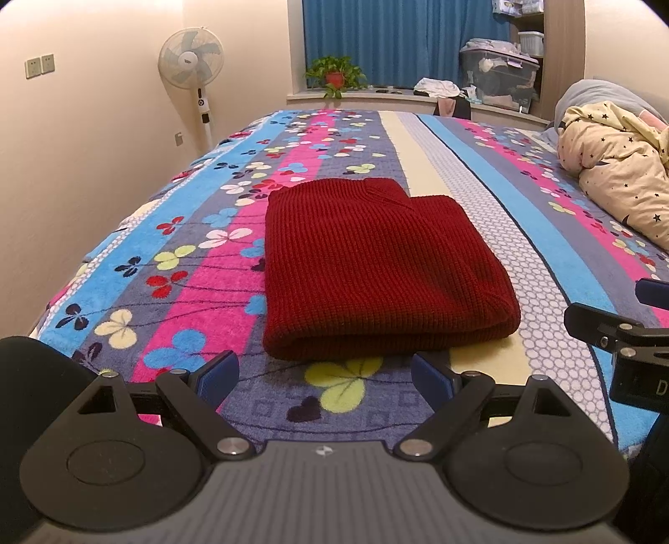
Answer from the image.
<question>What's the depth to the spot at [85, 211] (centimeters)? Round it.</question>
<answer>The camera sees the spot at [85, 211] at a depth of 121 centimeters.</answer>
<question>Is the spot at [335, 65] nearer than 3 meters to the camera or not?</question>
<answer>yes</answer>
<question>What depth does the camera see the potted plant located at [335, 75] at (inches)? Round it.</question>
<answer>Along the camera's viewing axis, the potted plant located at [335, 75] is 76 inches out.</answer>
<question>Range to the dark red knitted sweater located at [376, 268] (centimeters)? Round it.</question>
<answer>The estimated depth of the dark red knitted sweater located at [376, 268] from the camera is 28 centimeters.</answer>
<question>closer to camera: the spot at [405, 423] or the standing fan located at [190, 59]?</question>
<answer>Between the spot at [405, 423] and the standing fan located at [190, 59], the one closer to the camera is the spot at [405, 423].</answer>
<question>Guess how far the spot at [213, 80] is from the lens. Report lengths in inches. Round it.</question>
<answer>Along the camera's viewing axis, the spot at [213, 80] is 69 inches out.</answer>
